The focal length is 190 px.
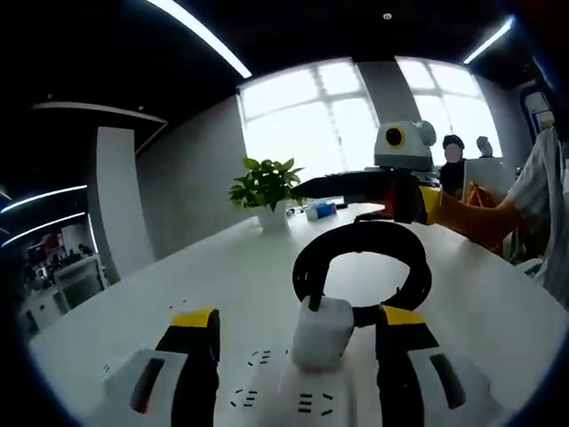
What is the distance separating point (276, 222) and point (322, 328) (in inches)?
30.36

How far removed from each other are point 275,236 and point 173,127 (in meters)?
2.918

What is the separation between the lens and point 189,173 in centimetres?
239.8

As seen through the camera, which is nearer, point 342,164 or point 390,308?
point 390,308

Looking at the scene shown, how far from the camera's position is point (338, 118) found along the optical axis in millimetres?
2060

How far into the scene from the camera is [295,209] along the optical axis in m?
1.460

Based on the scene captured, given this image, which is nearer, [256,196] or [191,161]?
[256,196]

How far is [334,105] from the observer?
202.4cm

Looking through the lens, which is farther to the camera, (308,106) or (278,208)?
(308,106)

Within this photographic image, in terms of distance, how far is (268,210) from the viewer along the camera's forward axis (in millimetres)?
846

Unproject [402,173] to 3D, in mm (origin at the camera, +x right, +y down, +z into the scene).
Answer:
(136, -65, 201)

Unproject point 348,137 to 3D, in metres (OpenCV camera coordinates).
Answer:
(0.677, -1.088, 2.093)

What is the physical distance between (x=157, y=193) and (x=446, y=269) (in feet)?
11.431

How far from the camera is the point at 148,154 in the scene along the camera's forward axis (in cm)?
245.8

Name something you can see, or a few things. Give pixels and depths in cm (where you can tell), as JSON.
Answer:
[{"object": "white power strip", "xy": [284, 396]}, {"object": "potted plant", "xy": [266, 192], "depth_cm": 82.8}, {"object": "small blue box", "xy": [322, 210], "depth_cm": 94.7}, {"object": "white desk", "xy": [133, 302]}, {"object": "white charger", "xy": [322, 334], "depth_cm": 10.1}]

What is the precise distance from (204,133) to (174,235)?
1.650m

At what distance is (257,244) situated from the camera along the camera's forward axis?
0.704m

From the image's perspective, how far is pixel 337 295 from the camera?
10.13 inches
